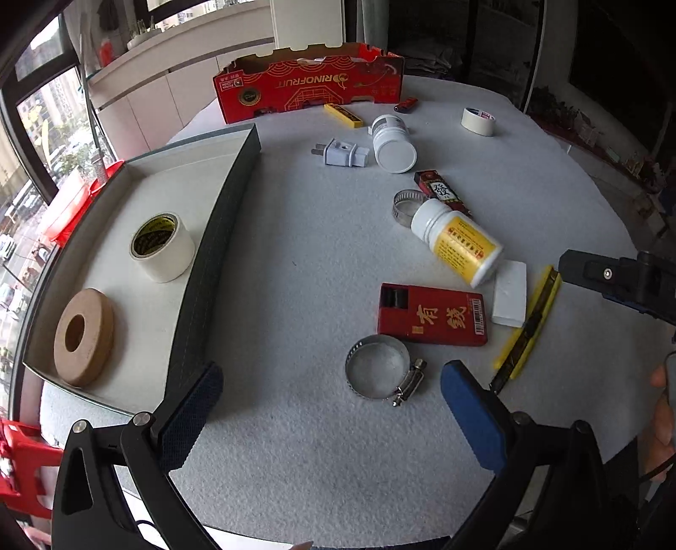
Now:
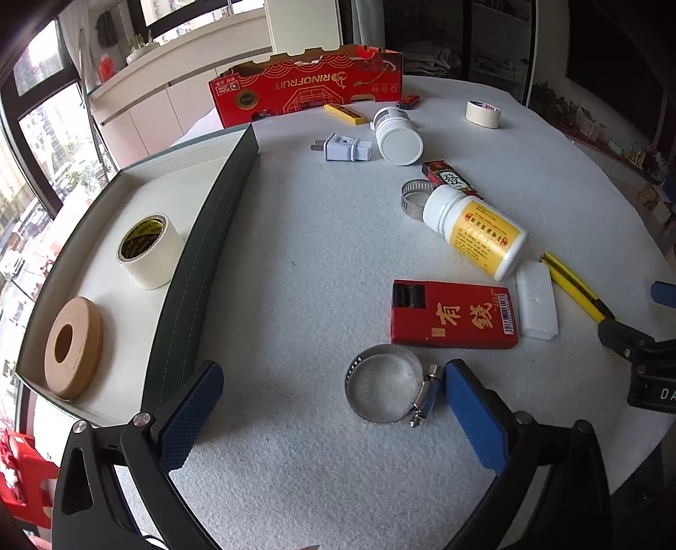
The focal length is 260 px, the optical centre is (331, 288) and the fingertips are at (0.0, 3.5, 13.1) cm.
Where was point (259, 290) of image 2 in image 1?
[263, 286]
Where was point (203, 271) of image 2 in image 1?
[214, 270]
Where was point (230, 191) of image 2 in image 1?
[236, 192]
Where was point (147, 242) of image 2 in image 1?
[156, 238]
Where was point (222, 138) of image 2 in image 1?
[226, 136]
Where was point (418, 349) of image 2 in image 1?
[401, 343]
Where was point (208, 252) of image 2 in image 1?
[217, 252]
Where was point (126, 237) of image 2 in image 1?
[137, 233]
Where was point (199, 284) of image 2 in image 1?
[210, 281]
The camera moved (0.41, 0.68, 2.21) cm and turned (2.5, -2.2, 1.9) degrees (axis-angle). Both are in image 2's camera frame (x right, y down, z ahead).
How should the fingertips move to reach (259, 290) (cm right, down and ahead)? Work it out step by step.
Match in image 1: (263, 286)
Lens distortion: small
Corrected for the turn = (263, 286) rotated by (-2.5, 2.2, -1.9) degrees = (274, 299)
Disparity in x = 274 - 259 = 15 px
Pixels from centre = 274 - 331 = -57 px
Depth = (focal length · move right - pixels from centre · move ahead) / disparity = (260 · 0.41 - (-57) · 2.21) / 15 = (106.6 - (-125.97)) / 15 = 232.57 / 15 = 15.5 cm
Right of the camera = (x - centre x) · depth / focal length = (259 - 331) · 15.5 / 260 = -4.3 cm
Down from the camera = (y - centre y) · depth / focal length = (290 - 288) · 15.5 / 260 = 0.1 cm
Offset = (right, down, depth) - fingertips = (-4.3, 0.1, 15.5) - (0.0, 3.5, 13.1) = (-4.3, -3.4, 2.4) cm
If I closed now, would that point be between the fingertips? no
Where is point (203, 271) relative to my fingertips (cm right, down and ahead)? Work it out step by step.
Match in image 1: (214, 270)
Lens distortion: small
Corrected for the turn = (214, 270) rotated by (-2.5, 2.2, -1.9) degrees = (226, 285)
Disparity in x = 226 - 203 = 23 px
Pixels from centre = 226 - 331 = -105 px
Depth = (focal length · move right - pixels from centre · move ahead) / disparity = (260 · 0.41 - (-105) · 2.21) / 23 = (106.6 - (-232.05)) / 23 = 338.65 / 23 = 14.7 cm
Right of the camera ≈ -7.9 cm
Down from the camera ≈ -1.0 cm
Offset = (right, down, depth) - fingertips = (-7.9, -1.0, 14.7) - (0.0, 3.5, 13.1) = (-7.9, -4.5, 1.6) cm
If I closed now, would that point be between the fingertips? no
